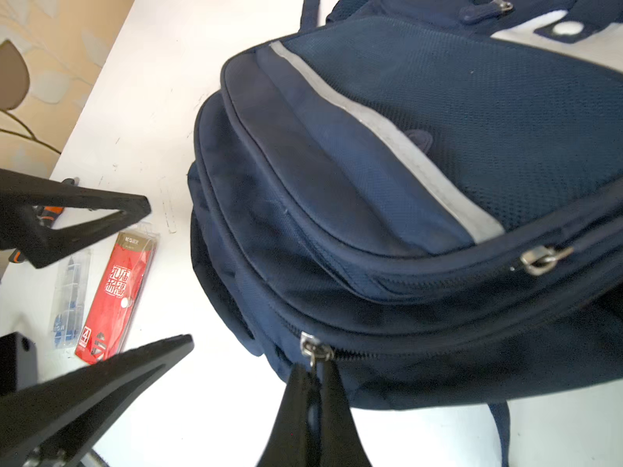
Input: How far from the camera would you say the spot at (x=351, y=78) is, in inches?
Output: 7
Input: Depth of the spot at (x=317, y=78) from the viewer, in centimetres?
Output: 18
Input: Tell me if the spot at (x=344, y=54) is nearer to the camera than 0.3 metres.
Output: yes
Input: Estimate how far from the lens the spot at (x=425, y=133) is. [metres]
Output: 0.13
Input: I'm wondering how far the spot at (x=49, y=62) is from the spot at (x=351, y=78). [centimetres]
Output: 66
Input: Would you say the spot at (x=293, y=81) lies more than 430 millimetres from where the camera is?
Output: no
